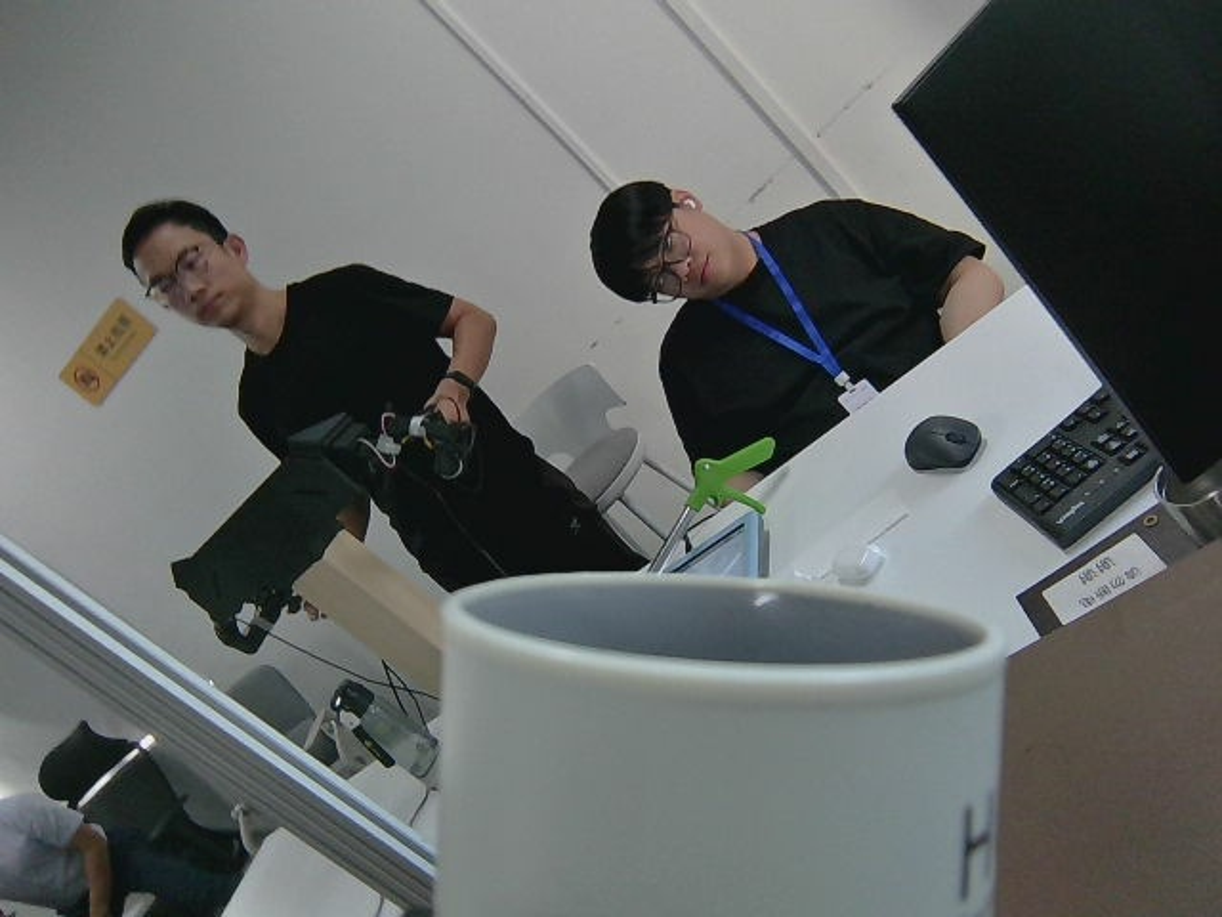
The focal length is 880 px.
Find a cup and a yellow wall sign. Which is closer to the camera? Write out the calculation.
Cup: pixel (716, 767), depth ~ 10.4 cm
Yellow wall sign: pixel (107, 352), depth ~ 276.1 cm
Depths: 10.4 < 276.1
Closer to the camera: cup
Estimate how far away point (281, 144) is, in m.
2.438
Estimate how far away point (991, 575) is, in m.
0.842
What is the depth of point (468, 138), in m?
2.384
